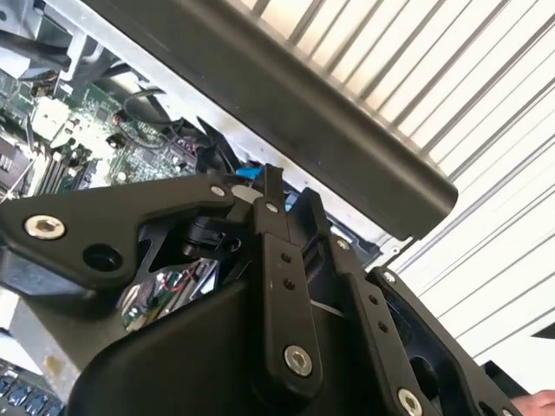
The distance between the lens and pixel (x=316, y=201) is 5.9 inches.
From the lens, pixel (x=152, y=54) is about 6.4 inches away.
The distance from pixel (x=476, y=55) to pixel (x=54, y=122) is 15.8 inches.
